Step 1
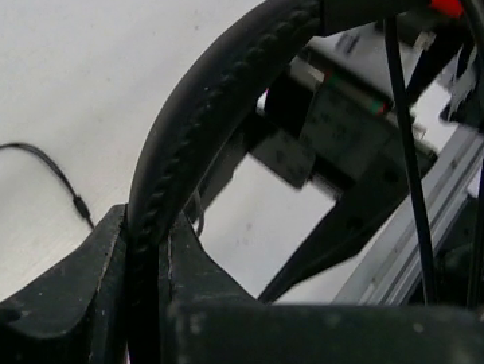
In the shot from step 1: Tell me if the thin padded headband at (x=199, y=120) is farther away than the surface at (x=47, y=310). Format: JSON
{"answer": true}
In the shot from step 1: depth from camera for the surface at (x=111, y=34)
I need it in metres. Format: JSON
{"answer_m": 0.551}
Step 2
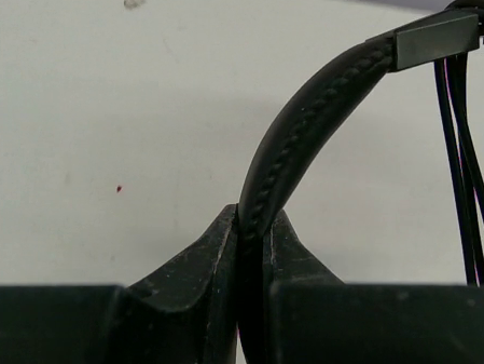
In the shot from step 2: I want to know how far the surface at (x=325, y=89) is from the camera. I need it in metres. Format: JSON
{"answer_m": 0.109}
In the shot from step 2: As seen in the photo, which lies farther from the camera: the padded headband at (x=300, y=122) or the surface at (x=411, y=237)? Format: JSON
{"answer": "surface at (x=411, y=237)"}
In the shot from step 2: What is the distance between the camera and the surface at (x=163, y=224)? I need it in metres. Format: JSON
{"answer_m": 0.417}
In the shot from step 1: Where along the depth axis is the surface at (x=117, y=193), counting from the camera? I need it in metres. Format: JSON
{"answer_m": 0.490}
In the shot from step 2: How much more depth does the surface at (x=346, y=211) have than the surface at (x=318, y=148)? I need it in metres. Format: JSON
{"answer_m": 0.307}
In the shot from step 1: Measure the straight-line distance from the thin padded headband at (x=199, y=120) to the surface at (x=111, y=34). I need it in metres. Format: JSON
{"answer_m": 0.483}
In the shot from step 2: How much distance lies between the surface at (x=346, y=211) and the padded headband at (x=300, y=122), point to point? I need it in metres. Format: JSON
{"answer_m": 0.327}
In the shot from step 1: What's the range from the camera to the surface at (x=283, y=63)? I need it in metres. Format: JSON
{"answer_m": 0.113}
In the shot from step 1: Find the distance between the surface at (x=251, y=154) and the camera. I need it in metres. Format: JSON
{"answer_m": 0.332}
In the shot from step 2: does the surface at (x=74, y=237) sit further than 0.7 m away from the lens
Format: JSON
{"answer": false}
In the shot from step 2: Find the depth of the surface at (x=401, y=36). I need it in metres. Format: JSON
{"answer_m": 0.106}
